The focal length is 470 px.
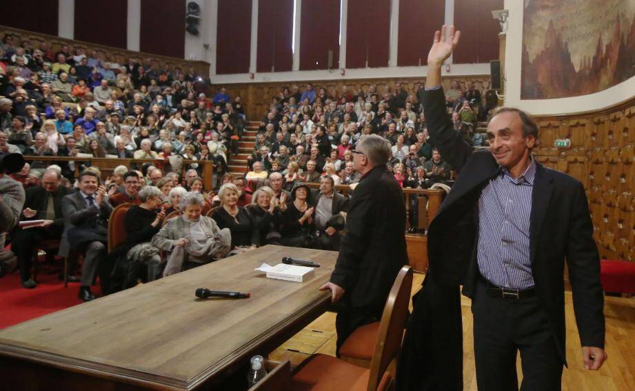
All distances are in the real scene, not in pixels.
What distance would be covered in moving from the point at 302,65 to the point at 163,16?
181 inches

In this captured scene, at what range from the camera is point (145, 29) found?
1416 centimetres

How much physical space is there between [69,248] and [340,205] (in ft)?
8.97

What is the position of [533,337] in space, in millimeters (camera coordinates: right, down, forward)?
(700, 461, 1510)

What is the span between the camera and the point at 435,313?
178 cm

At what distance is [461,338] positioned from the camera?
1.82m

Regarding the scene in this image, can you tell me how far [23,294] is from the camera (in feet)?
13.7

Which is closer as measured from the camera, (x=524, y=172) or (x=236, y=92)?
(x=524, y=172)

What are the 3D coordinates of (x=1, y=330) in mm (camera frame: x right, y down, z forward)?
(-1101, 471, 1622)

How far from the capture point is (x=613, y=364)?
314 centimetres

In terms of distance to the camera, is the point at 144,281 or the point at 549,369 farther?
the point at 144,281

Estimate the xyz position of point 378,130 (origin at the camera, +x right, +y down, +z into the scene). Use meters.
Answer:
(1.36, -1.44, 10.34)

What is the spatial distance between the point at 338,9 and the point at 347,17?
362 millimetres

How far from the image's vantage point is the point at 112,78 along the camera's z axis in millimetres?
11945

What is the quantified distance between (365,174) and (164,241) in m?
1.91

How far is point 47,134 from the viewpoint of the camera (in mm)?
7227

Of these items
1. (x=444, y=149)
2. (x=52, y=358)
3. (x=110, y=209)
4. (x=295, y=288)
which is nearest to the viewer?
(x=52, y=358)

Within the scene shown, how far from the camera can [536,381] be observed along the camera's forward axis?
149 centimetres

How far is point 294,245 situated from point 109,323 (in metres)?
3.23

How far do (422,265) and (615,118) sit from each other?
2939 mm

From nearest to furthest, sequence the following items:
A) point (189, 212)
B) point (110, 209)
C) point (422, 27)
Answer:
point (189, 212), point (110, 209), point (422, 27)

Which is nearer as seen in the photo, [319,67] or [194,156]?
[194,156]

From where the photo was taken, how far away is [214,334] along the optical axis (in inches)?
63.3
